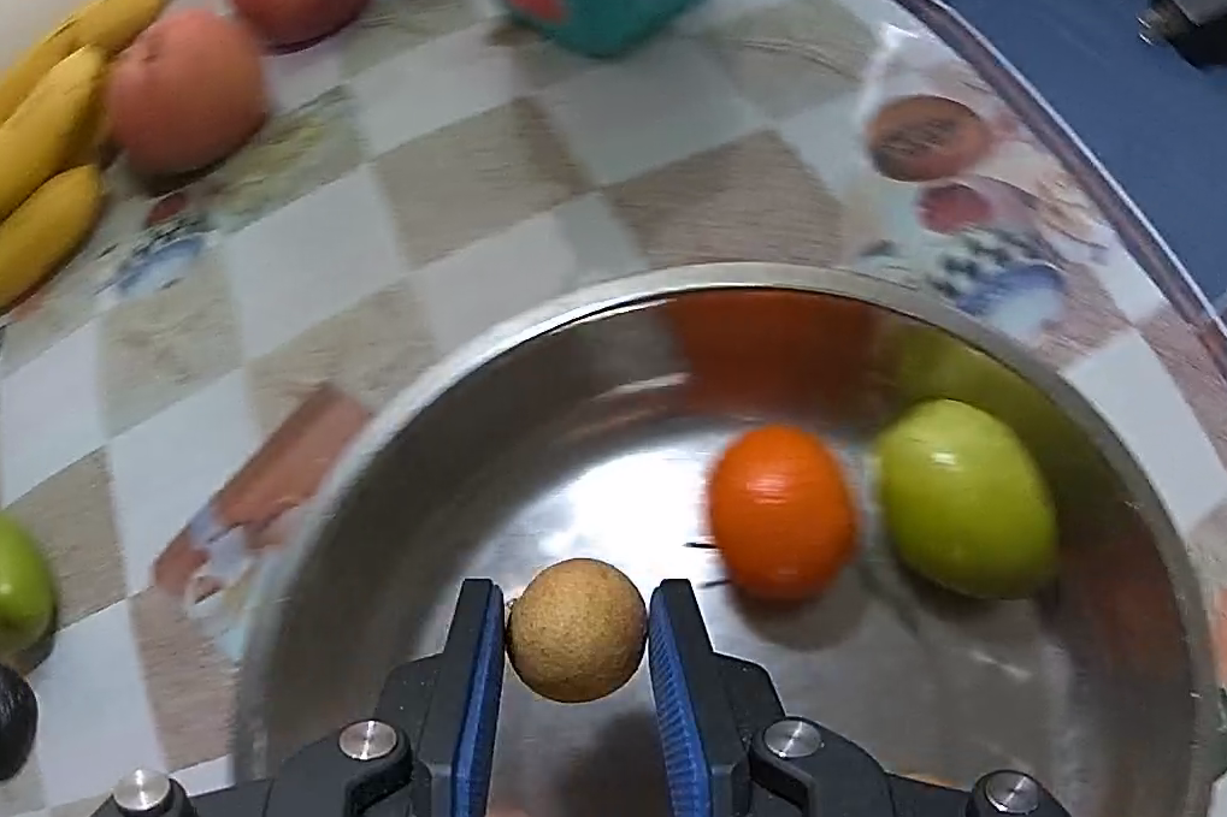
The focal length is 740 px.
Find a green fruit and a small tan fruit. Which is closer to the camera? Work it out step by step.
Green fruit: at (962, 495), depth ≈ 14.5 cm
Small tan fruit: at (573, 640), depth ≈ 12.1 cm
Comparison: 12.1 < 14.5
Closer to the camera: small tan fruit
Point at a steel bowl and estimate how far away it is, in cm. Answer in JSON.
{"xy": [573, 434], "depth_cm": 19.6}
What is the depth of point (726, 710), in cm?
8.5
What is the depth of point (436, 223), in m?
0.24
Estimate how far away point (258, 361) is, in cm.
23.7
